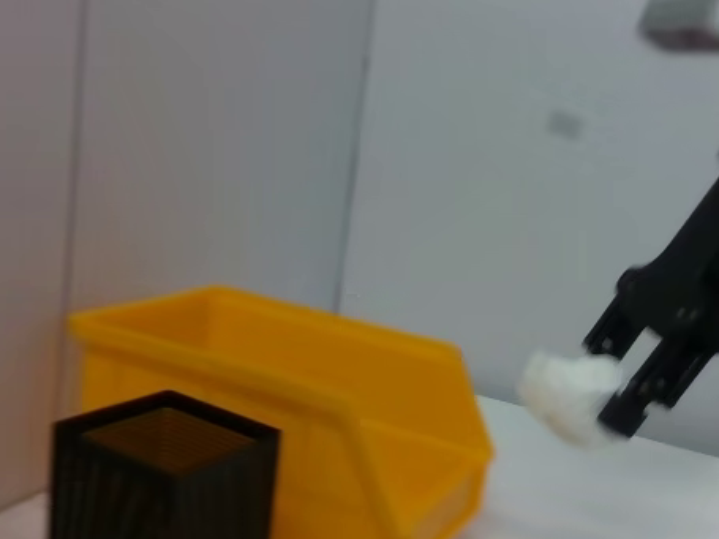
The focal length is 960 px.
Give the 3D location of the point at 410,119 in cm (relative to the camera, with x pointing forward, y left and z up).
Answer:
(92.2, -4.9, 14.5)

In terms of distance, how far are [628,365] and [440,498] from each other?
411 mm

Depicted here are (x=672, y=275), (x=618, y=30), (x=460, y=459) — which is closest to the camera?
(x=672, y=275)

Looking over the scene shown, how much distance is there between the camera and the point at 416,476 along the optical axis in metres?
0.591

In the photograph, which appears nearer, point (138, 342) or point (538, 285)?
point (138, 342)

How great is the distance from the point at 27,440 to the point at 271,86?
1.092 ft

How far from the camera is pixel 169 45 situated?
631 millimetres

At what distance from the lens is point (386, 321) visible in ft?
3.147

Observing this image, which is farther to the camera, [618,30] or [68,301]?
[618,30]

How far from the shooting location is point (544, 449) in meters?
0.773

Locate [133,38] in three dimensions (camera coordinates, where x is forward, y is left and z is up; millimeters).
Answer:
(595, 137, 141)

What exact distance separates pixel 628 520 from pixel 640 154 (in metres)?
0.340

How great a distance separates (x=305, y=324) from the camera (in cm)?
62.4

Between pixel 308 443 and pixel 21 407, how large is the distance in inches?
7.30

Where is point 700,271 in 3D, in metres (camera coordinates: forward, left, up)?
(0.498, -0.178, -0.001)

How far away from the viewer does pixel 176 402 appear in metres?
0.473

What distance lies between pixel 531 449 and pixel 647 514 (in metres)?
0.119

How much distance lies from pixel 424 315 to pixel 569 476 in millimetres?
263

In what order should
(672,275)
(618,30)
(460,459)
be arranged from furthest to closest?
(618,30)
(460,459)
(672,275)

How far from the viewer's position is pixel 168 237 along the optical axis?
2.193 ft

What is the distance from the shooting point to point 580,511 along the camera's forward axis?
66.5cm

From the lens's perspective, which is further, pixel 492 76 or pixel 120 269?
pixel 492 76

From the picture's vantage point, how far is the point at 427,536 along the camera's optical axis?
1.666ft
